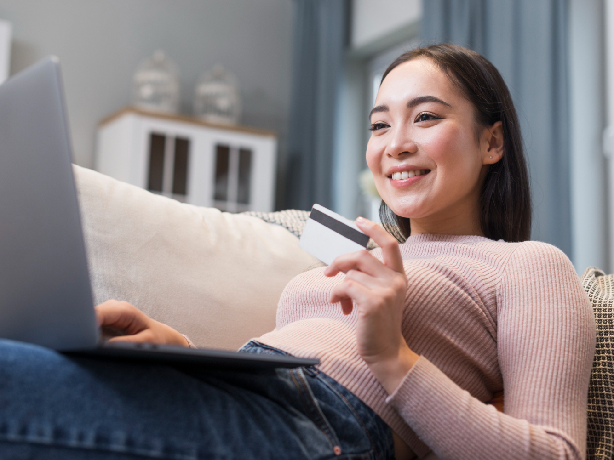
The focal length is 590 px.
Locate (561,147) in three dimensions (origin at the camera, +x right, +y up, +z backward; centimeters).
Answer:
(93, 30, -217)

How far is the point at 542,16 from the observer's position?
2.26m

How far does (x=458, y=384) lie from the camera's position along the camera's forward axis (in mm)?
876

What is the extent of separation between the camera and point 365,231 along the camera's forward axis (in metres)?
0.72

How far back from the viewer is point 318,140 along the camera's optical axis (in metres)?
3.57

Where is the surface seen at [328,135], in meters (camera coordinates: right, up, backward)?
(0.13, 0.56, -3.51)

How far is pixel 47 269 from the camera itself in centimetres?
54

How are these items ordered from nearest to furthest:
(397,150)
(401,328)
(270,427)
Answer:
(270,427) → (401,328) → (397,150)

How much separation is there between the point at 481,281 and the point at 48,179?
0.63 meters

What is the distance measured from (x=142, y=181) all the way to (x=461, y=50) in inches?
92.0

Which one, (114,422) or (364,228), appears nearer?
(114,422)

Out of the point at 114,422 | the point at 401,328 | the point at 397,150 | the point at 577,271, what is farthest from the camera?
the point at 577,271

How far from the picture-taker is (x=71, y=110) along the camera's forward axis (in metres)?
3.37

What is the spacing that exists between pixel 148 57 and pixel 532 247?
10.6 ft

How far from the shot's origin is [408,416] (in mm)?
716

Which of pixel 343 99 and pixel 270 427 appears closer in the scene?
pixel 270 427

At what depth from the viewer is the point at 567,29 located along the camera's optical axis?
2217 mm

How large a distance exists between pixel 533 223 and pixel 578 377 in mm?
1610

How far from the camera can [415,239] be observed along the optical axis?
1114 millimetres

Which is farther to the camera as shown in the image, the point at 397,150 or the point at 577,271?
the point at 577,271

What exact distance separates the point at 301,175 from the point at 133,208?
268 cm

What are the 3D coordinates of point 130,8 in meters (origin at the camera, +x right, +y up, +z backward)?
(-1.07, 1.34, -3.59)

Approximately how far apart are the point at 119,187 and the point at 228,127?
2349mm
